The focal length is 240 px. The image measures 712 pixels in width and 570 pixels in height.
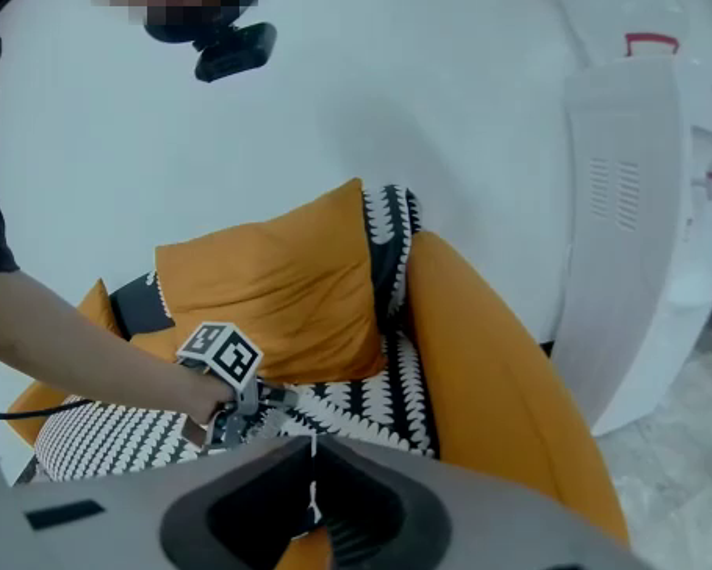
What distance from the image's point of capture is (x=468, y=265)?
0.365m

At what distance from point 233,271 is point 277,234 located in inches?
4.31

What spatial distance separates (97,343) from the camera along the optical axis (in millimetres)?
146

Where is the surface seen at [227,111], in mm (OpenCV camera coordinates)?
(-280, -416, 443)

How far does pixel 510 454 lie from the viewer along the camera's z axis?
0.121 metres

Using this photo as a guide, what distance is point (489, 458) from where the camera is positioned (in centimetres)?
13.5

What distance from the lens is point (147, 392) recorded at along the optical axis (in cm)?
17.4

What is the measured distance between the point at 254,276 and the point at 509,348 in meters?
0.382

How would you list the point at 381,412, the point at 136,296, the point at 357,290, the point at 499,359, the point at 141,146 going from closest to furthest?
the point at 499,359, the point at 381,412, the point at 357,290, the point at 141,146, the point at 136,296

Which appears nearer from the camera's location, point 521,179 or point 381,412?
point 381,412

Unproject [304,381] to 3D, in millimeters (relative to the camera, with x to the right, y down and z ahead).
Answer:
(-89, 171, 390)

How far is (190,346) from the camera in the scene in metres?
0.230

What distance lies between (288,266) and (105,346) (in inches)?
11.24

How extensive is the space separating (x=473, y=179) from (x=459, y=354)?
17.27 inches

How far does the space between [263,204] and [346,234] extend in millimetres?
281

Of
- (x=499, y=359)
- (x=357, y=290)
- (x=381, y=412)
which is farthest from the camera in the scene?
(x=357, y=290)

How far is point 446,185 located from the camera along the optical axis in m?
0.510

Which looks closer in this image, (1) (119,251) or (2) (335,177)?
(2) (335,177)

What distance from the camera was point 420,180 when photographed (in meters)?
0.509

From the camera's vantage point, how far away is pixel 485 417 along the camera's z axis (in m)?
0.158

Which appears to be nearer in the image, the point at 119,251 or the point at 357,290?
the point at 357,290

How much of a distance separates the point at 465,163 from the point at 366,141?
0.710ft

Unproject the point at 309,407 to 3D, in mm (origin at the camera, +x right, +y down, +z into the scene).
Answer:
(-71, 196, 339)
